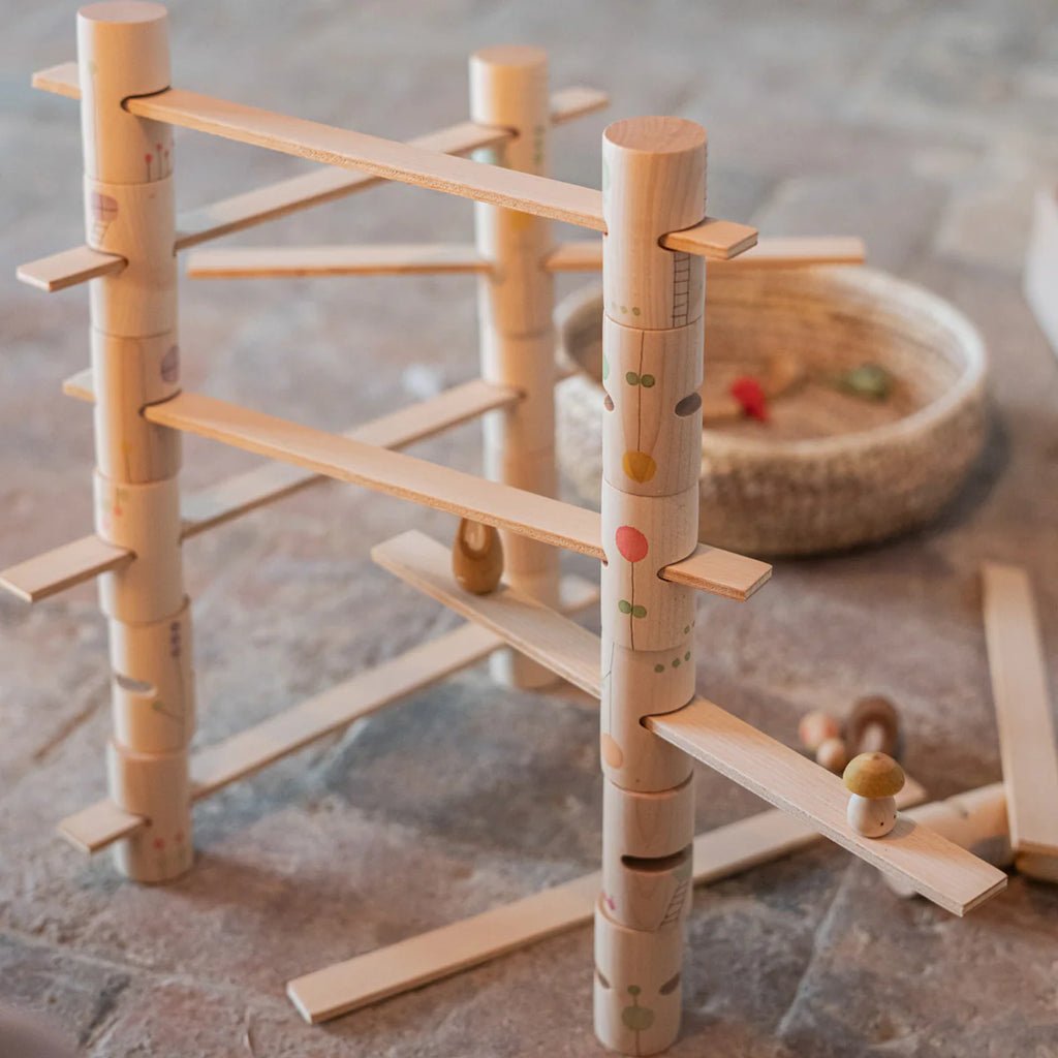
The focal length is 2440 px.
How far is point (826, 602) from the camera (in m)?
1.394
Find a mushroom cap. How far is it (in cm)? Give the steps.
Location: (874, 776)
Edges: (844, 773), (902, 778)
Size in the image = √((902 - 844)² + (778 - 773)²) = 58 px
True size ≈ 2.2 cm
Distance = focal length × true size / size in the image = 2440 × 2.2 / 58 = 92.6 cm
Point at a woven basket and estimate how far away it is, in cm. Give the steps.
Location: (818, 423)
Edges: (561, 406), (983, 409)
Size in the image = √((983 - 561)² + (409 - 406)²) = 422 px
True size ≈ 25.5 cm
Distance = focal length × true size / size in the image = 2440 × 25.5 / 422 = 147.4 cm
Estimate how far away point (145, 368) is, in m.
1.066
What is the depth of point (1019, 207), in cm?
190.2
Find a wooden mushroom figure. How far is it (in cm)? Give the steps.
Location: (873, 794)
Edges: (871, 837), (874, 753)
Size in the image = √((874 - 871)² + (837 - 753)²) = 84 px
True size ≈ 3.2 cm
Distance = focal length × true size / size in the image = 2440 × 3.2 / 84 = 93.0 cm
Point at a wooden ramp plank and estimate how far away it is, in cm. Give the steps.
Location: (535, 919)
Edges: (298, 1003), (916, 786)
Size in the image = √((916 - 298)² + (1003 - 786)²) = 655 px
True size ≈ 30.7 cm
Distance = focal length × true size / size in the image = 2440 × 30.7 / 655 = 114.4 cm
